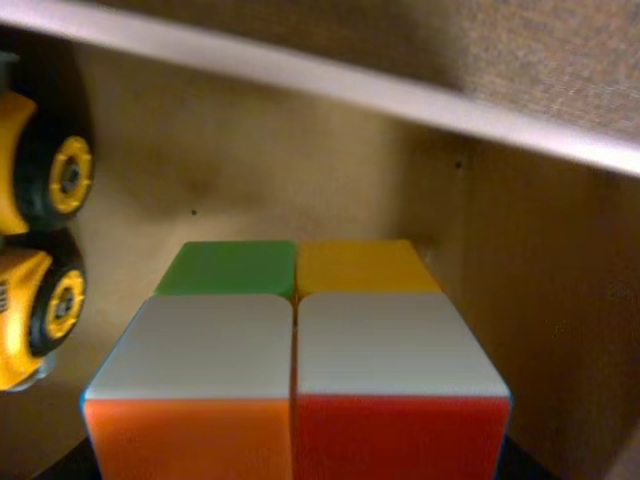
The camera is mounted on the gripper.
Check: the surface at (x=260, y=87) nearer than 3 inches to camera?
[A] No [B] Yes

A

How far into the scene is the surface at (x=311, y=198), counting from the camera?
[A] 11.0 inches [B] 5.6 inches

B

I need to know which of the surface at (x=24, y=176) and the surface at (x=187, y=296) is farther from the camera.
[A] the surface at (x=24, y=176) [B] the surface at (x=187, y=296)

A

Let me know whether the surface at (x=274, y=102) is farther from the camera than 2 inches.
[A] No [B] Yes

B

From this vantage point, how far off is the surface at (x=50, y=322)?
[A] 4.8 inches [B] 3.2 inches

A

